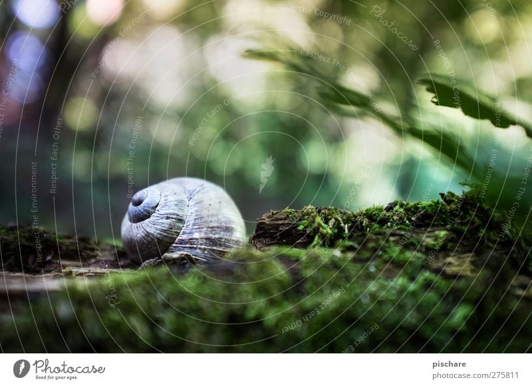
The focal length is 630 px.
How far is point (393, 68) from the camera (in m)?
0.247
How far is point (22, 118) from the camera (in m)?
0.250
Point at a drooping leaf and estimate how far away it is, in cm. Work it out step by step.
Location: (364, 105)
Endpoints: (246, 51), (473, 163)
Span in pixels = √((473 - 246)² + (163 - 51)²) = 253 px
Physical span ≈ 7.7 cm
Depth = focal length · physical span / span in pixels = 630 · 7.7 / 253 = 19.2 cm
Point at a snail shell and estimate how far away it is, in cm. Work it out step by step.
Location: (182, 221)
Endpoints: (122, 223), (242, 219)
Span in pixels = √((242 - 122)² + (223 - 219)²) = 120 px
Physical span ≈ 4.0 cm
Depth = focal length · physical span / span in pixels = 630 · 4.0 / 120 = 21.0 cm
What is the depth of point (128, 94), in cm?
28.9
